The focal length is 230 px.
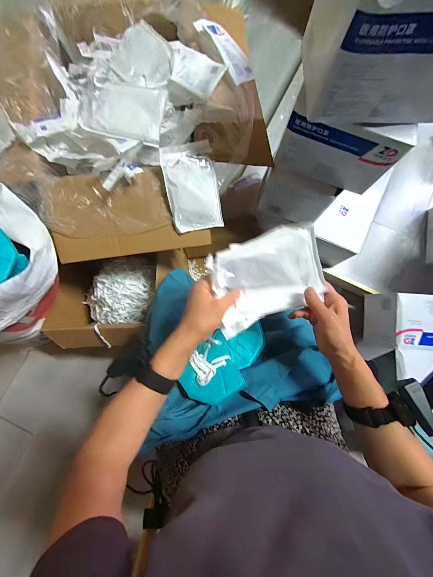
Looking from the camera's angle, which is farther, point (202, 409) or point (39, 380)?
point (39, 380)

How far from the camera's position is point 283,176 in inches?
25.77

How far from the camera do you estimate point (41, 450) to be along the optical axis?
0.998 metres

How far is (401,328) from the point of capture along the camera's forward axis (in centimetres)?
73.4

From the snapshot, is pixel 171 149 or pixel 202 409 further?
pixel 171 149

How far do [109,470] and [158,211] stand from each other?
0.509 m

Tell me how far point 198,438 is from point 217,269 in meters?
0.320

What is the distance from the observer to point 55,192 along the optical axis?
552mm

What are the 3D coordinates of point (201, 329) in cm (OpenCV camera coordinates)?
(-2.3, 6.3, 36.3)

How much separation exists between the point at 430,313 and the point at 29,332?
3.972ft

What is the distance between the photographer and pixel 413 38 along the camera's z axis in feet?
1.063

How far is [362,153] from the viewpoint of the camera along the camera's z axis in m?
0.502

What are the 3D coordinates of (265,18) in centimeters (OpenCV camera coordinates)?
(26.7, -146.8, 127.6)

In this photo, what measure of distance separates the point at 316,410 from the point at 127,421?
1.247ft

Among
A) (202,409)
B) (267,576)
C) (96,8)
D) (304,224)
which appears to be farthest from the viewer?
(96,8)

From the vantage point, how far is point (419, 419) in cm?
33.0

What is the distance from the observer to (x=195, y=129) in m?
0.584

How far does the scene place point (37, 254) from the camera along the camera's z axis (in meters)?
0.490

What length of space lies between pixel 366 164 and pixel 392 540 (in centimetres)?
64.6

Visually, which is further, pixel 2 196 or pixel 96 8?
pixel 96 8

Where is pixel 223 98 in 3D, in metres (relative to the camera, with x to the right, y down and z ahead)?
(0.017, -0.500, 0.619)

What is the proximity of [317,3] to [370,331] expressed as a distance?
896mm

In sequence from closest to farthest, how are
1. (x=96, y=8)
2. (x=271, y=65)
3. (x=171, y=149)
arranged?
(x=171, y=149)
(x=96, y=8)
(x=271, y=65)
